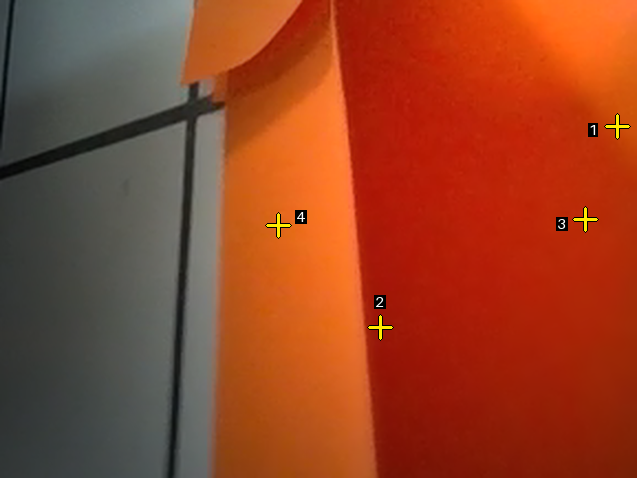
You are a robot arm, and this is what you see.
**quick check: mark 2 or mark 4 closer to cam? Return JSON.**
{"estimate": "mark 2"}

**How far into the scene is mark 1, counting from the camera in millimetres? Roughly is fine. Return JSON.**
{"estimate_mm": 103}

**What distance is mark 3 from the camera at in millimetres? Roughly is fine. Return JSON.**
{"estimate_mm": 104}

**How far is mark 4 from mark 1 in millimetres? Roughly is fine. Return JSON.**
{"estimate_mm": 66}

